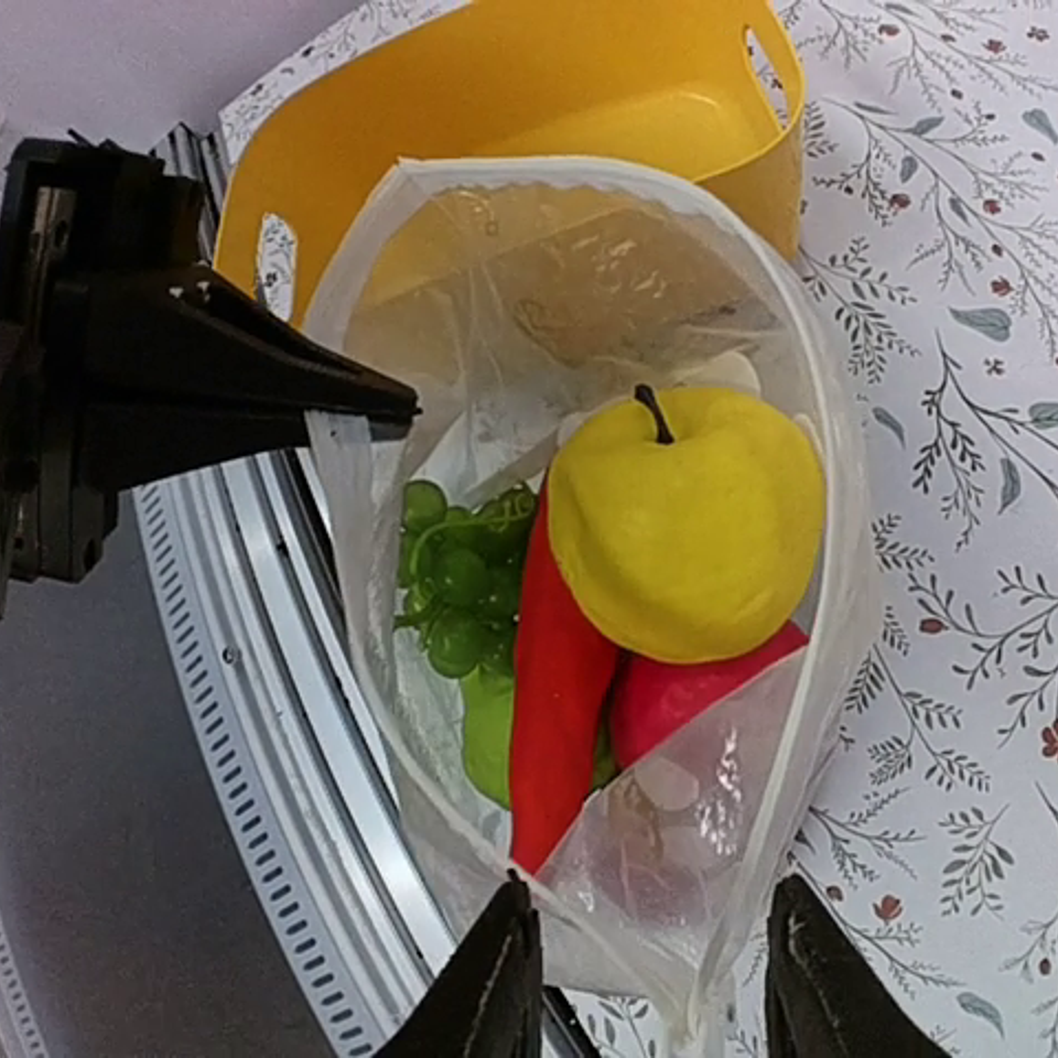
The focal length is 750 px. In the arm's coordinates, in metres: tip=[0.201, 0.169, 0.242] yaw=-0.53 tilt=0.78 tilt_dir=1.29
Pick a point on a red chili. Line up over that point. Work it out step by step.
Red chili: at (565, 662)
Going straight down, the gripper lands at: (776, 801)
Offset right in the picture ~ -0.048 m
Offset up in the picture ~ 0.048 m
Picture right, in the arm's axes = (cos(yaw), sin(yaw)) = (cos(-0.53), sin(-0.53)) = (0.863, -0.506)
Picture up, in the arm's axes = (-sin(yaw), cos(yaw)) = (0.506, 0.863)
Move = offset right * picture right + offset up * picture up = -0.048 * (0.863, -0.506) + 0.048 * (0.506, 0.863) = (-0.017, 0.066) m
Target = tip + move = (0.201, 0.169) + (-0.017, 0.066) = (0.184, 0.235) m
Length of the move = sqrt((-0.017)**2 + 0.066**2) = 0.068 m
Already lined up (within 0.02 m)? 0.068 >= 0.02, so no
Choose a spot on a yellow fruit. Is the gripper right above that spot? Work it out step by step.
Yellow fruit: at (684, 490)
Going straight down, the gripper lands at: (776, 801)
Offset right in the picture ~ -0.005 m
Offset up in the picture ~ 0.084 m
Picture right, in the arm's axes = (cos(yaw), sin(yaw)) = (cos(-0.53), sin(-0.53)) = (0.863, -0.506)
Picture up, in the arm's axes = (-sin(yaw), cos(yaw)) = (0.506, 0.863)
Move = offset right * picture right + offset up * picture up = -0.005 * (0.863, -0.506) + 0.084 * (0.506, 0.863) = (0.038, 0.075) m
Target = tip + move = (0.201, 0.169) + (0.038, 0.075) = (0.239, 0.244) m
Length of the move = sqrt(0.038**2 + 0.075**2) = 0.084 m
Lined up (within 0.02 m)? 0.084 >= 0.02, so no
